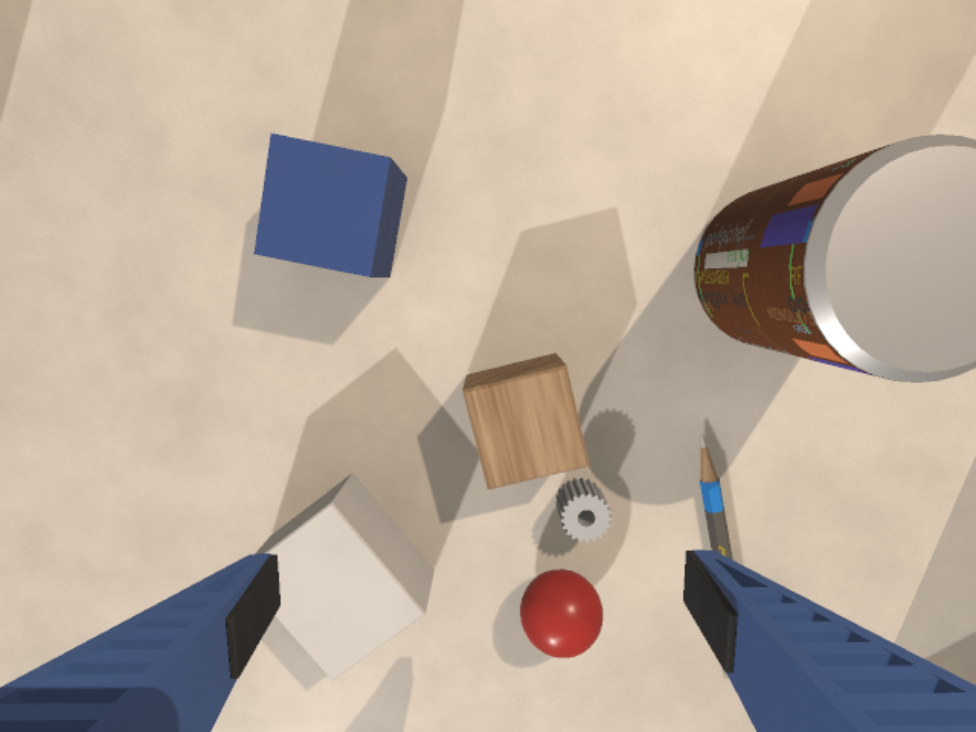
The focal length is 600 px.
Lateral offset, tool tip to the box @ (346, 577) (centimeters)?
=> 6.0cm left
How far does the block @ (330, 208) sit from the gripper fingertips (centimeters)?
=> Roughly 16.1cm
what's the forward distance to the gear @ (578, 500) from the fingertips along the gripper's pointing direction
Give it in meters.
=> Roughly 0.136m
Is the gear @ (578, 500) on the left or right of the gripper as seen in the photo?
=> Right
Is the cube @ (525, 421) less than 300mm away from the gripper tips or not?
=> Yes
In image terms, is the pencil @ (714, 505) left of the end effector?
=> No
